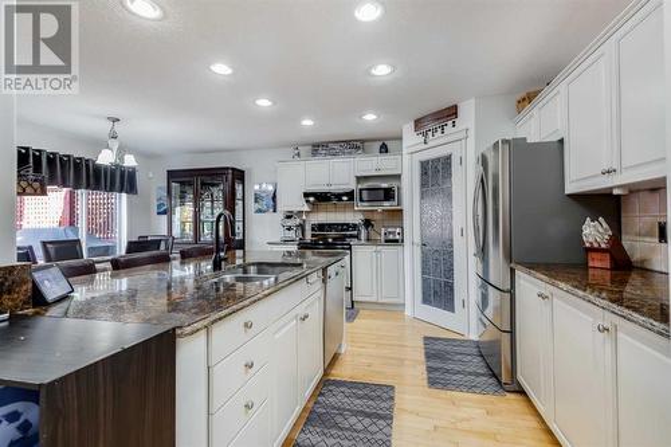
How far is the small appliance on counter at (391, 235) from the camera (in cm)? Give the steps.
Endpoints: (380, 235), (402, 235)
Actual span ≈ 30.4 cm
Apparent span = 402 - 380 = 22 px
Focal length ≈ 330 px
Distance = focal length · actual span / apparent span = 330 · 30.4 / 22 = 456.0 cm
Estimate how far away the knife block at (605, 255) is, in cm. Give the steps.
Endpoints: (586, 262), (632, 262)
Actual span ≈ 26.8 cm
Apparent span = 632 - 586 = 46 px
Distance = focal length · actual span / apparent span = 330 · 26.8 / 46 = 192.3 cm
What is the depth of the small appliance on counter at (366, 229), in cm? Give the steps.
Endpoints: (366, 217), (367, 241)
Actual span ≈ 34.8 cm
Apparent span = √((367 - 366)² + (241 - 217)²) = 24 px
Distance = focal length · actual span / apparent span = 330 · 34.8 / 24 = 478.5 cm
